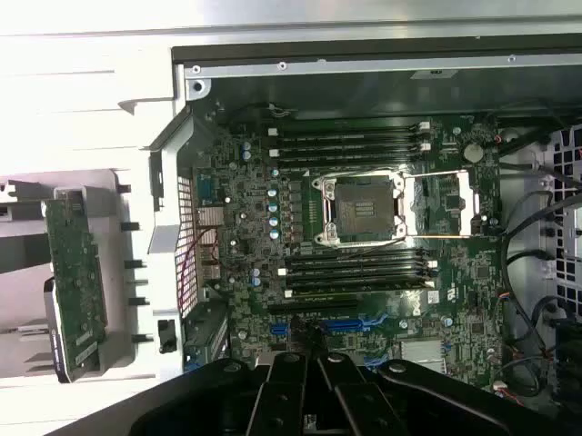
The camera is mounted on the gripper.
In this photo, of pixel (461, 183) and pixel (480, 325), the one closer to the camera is pixel (461, 183).
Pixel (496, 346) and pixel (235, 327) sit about 27.2 centimeters from each other.
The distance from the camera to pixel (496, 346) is 37.2 centimeters.
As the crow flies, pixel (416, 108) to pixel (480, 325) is 23.2 centimeters.
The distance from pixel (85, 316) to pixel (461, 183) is 36.1 centimeters.
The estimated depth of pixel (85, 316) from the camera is 32.4 centimeters.
